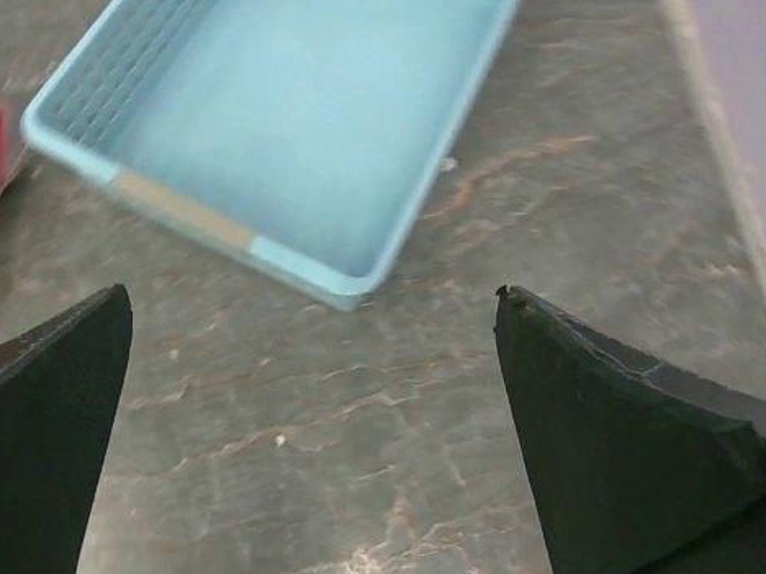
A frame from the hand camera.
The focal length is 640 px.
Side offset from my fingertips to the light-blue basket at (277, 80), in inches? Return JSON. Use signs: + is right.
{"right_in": -1.0}
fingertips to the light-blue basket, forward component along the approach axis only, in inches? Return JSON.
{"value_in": 10.9}
